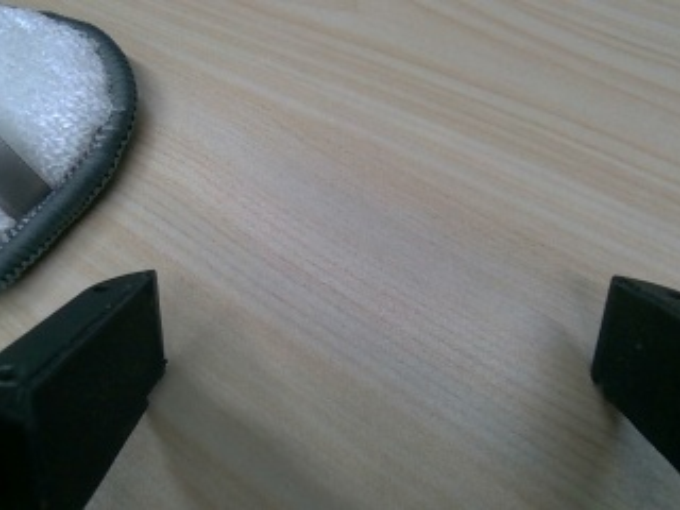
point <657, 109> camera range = 136mm
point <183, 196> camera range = 119mm
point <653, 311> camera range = 72mm
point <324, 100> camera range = 135mm
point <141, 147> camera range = 126mm
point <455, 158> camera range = 126mm
